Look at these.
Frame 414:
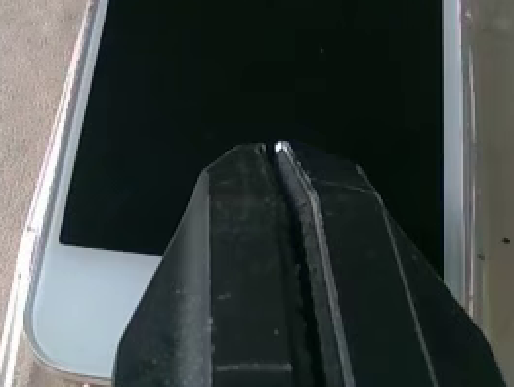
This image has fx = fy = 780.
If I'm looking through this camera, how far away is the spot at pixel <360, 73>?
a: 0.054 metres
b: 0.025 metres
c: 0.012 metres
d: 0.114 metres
d
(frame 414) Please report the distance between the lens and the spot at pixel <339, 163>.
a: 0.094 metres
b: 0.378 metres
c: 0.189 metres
a
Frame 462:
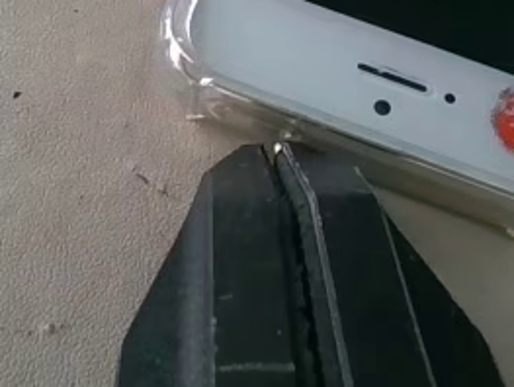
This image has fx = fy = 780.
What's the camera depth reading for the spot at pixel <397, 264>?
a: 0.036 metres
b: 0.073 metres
b
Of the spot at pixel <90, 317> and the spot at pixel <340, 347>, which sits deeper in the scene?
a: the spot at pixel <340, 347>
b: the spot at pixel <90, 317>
b
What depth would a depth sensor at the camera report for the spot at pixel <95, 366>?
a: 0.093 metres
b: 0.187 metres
a
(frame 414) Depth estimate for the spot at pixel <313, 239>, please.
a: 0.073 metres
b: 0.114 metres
a
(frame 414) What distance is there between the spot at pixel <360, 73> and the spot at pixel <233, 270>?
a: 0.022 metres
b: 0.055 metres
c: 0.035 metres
b
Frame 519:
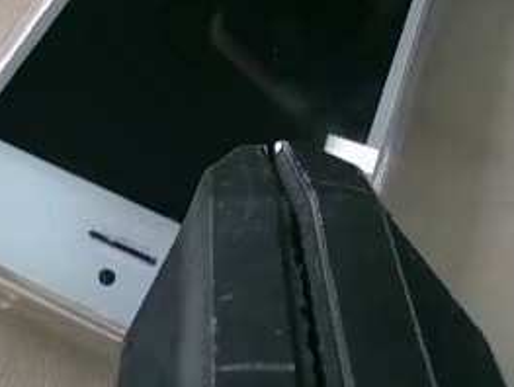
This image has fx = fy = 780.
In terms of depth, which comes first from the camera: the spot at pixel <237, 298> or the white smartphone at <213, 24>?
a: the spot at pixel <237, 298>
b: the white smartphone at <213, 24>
a
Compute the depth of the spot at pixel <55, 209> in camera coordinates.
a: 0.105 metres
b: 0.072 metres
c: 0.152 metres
a
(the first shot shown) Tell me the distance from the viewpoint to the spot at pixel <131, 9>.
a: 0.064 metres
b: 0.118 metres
b
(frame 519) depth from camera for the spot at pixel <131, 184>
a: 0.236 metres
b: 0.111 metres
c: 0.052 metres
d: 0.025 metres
b
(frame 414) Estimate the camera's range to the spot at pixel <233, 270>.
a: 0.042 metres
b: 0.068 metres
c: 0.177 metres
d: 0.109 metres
b
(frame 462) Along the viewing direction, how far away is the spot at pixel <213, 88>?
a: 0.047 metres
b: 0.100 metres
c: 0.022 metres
b
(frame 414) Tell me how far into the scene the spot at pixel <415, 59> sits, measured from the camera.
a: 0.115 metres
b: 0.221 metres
a
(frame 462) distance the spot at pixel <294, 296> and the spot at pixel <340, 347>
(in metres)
0.006 metres
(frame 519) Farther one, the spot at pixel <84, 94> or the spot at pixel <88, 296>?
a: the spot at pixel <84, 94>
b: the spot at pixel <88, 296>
a
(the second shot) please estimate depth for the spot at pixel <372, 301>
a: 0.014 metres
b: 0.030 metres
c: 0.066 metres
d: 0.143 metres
c
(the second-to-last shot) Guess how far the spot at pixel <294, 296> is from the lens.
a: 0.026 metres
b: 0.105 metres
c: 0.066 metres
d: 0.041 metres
c
